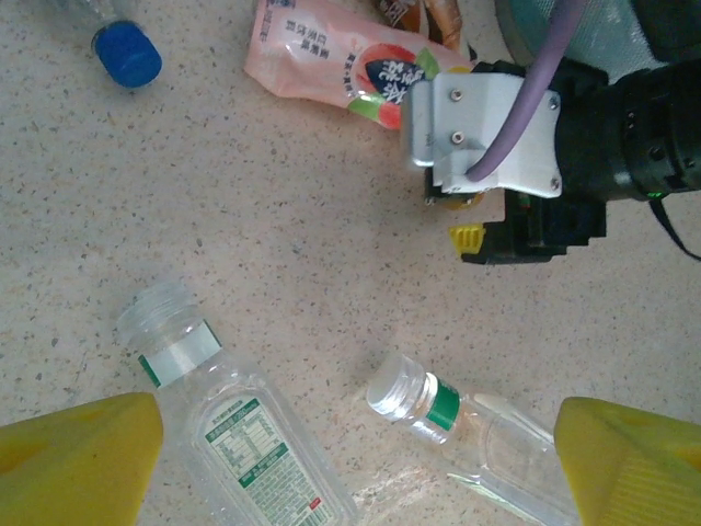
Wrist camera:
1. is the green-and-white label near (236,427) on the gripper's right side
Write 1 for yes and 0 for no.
0
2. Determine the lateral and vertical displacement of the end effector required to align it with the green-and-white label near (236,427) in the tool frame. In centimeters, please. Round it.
left by 6 centimeters, then down by 9 centimeters
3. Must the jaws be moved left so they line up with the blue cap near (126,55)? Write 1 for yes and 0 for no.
1
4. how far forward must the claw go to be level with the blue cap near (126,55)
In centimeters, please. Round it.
19 centimeters
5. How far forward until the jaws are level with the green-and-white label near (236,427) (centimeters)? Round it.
8 centimeters
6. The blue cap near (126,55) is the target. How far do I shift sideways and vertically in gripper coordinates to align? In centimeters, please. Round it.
left by 13 centimeters, then up by 7 centimeters
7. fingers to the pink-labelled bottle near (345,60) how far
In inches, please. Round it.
10 inches
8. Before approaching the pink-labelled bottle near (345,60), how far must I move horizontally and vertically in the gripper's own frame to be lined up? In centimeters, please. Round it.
left by 1 centimeter, then up by 6 centimeters
